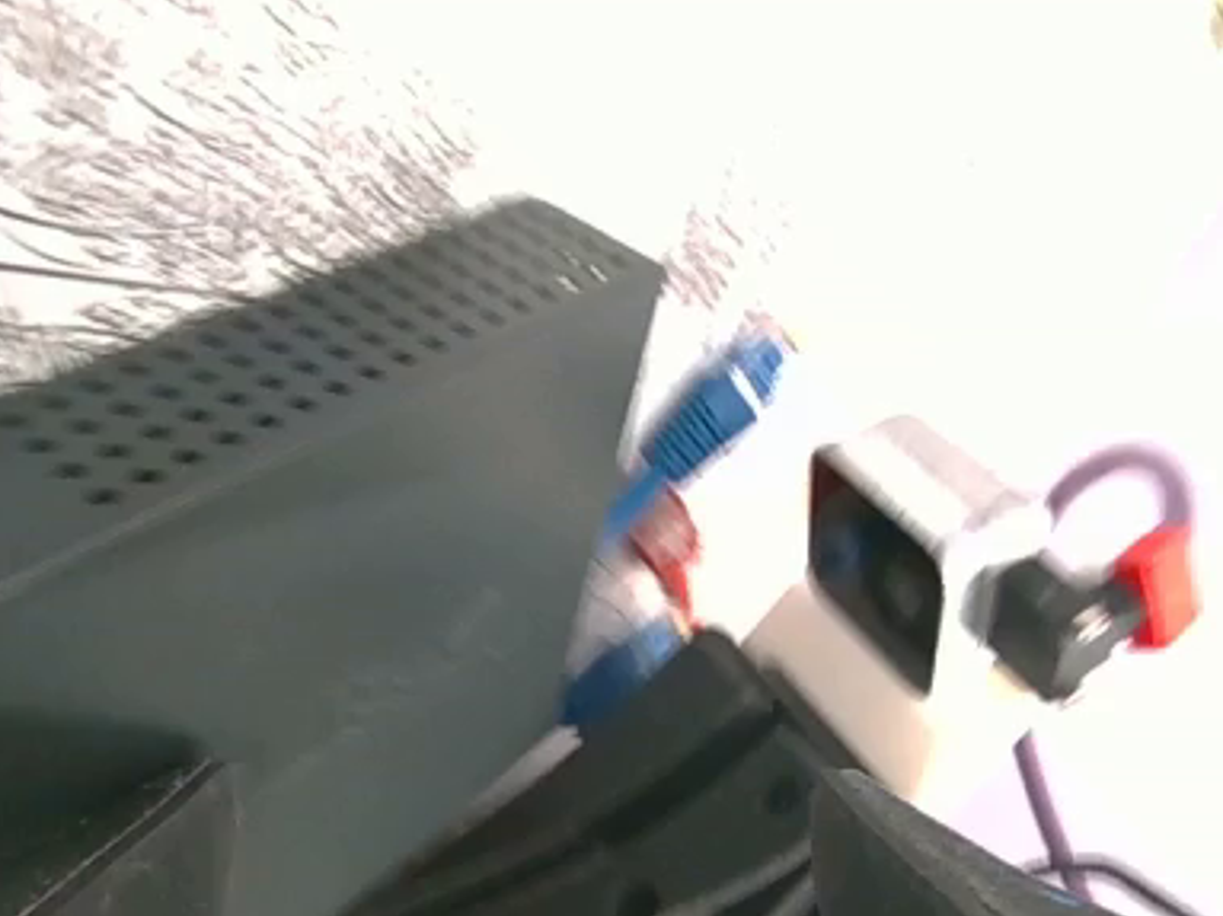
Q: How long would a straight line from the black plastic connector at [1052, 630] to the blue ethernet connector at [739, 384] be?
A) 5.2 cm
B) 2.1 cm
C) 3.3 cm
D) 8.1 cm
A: D) 8.1 cm
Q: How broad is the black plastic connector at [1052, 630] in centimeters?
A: 2.3 cm.
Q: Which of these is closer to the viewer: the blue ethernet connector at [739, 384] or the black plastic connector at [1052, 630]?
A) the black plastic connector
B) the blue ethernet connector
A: A) the black plastic connector
